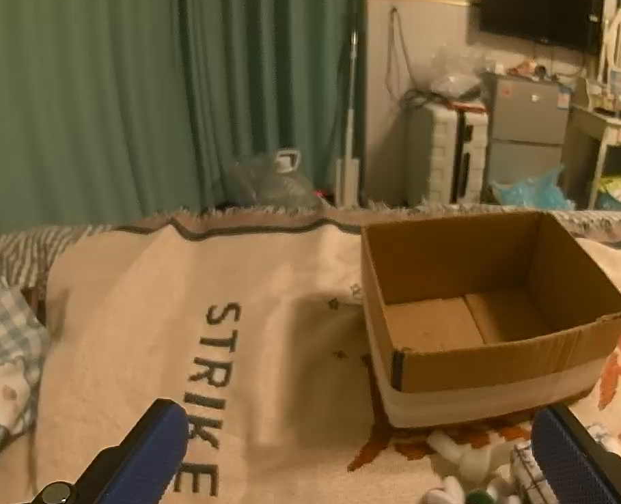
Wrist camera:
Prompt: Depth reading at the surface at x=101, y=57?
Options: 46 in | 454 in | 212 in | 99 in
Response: 46 in

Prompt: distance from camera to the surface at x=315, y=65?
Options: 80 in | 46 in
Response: 80 in

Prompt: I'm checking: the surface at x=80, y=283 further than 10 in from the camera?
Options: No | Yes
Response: Yes

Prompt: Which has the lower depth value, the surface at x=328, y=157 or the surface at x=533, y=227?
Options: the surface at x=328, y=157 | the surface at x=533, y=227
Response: the surface at x=533, y=227

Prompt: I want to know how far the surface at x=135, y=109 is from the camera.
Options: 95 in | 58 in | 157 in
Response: 58 in

